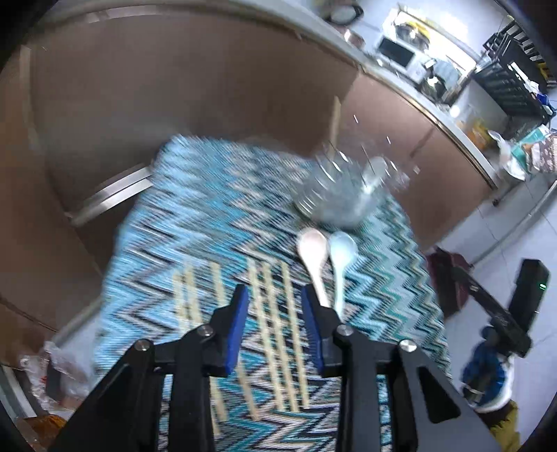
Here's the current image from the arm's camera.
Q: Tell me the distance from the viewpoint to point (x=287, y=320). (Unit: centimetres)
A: 24.4
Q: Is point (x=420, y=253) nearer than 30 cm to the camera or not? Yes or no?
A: No.
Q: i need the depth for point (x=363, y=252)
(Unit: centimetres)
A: 36.1
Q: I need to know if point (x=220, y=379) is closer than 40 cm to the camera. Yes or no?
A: Yes.
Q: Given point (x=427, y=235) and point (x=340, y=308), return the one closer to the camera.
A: point (x=340, y=308)
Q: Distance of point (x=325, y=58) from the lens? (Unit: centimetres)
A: 50.4
